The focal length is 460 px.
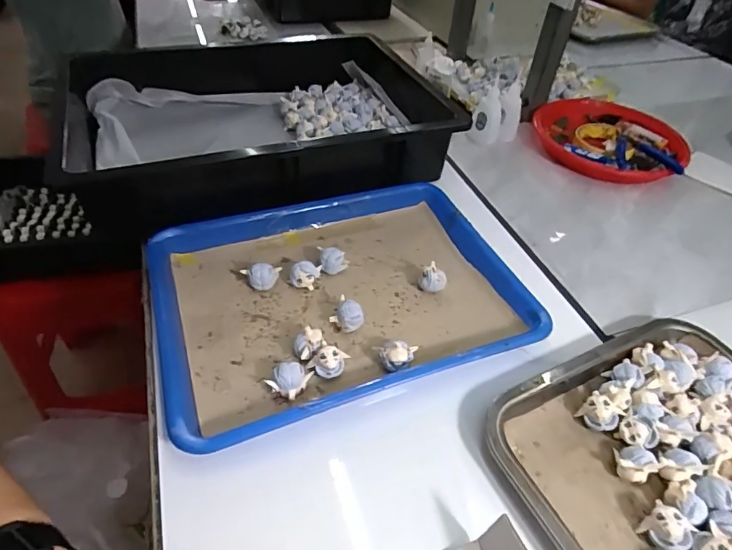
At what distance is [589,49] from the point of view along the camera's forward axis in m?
1.042

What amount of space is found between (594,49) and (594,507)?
3.450 feet

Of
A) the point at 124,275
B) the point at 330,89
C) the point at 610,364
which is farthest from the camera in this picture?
the point at 124,275

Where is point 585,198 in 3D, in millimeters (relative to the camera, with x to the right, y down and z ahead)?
(285, -100, 596)

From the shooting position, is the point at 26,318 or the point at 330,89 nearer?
the point at 330,89

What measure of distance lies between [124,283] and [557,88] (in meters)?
0.921

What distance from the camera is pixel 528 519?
308mm

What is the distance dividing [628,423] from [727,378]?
108 millimetres

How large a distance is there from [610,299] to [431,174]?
0.258m

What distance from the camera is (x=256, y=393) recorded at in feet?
1.221

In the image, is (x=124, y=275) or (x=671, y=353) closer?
(x=671, y=353)

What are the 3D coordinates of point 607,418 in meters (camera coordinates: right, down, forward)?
(0.185, 0.110, 0.351)

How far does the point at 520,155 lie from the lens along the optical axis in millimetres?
664

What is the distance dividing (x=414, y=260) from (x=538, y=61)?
1.235ft

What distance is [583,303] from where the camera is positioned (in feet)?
1.531

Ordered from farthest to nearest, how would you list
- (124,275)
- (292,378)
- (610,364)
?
(124,275), (610,364), (292,378)

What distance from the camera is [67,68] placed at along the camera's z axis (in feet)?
2.457

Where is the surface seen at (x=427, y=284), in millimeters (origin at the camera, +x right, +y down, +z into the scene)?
(60, 9, 445)

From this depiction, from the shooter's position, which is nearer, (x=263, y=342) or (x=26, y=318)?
(x=263, y=342)

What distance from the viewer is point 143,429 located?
106.5 centimetres

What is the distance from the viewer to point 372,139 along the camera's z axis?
0.498 metres

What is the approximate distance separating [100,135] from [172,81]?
18.8 cm

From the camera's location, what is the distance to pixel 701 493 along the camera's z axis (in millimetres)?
319
